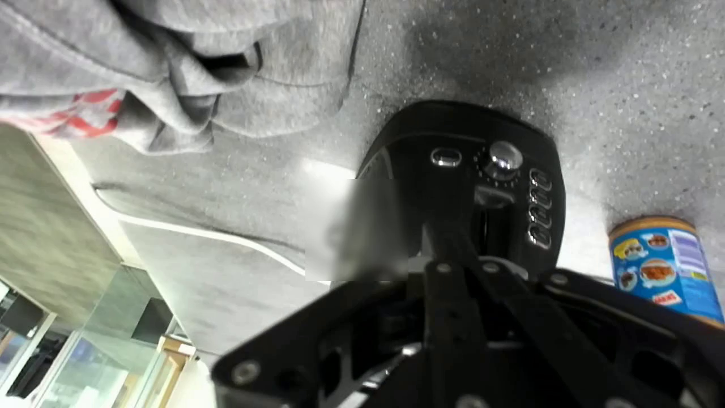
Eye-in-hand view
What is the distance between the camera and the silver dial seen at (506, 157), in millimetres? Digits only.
280
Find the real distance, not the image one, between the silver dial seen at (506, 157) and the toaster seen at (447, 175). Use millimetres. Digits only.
40
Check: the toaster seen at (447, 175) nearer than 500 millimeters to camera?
Yep.
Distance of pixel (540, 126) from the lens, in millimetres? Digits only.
339
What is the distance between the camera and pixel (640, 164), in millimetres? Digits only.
349
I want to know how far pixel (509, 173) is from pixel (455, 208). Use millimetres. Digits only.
47
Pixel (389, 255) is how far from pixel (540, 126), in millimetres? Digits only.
173
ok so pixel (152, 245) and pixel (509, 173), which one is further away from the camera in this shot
pixel (152, 245)
